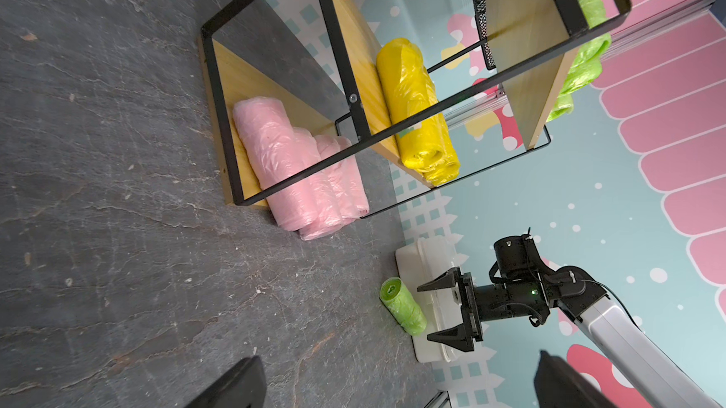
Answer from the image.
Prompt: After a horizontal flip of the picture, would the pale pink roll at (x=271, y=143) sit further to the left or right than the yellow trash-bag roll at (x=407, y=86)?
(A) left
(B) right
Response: B

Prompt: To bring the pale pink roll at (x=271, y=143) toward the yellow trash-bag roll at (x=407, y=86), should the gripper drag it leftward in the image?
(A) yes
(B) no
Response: B

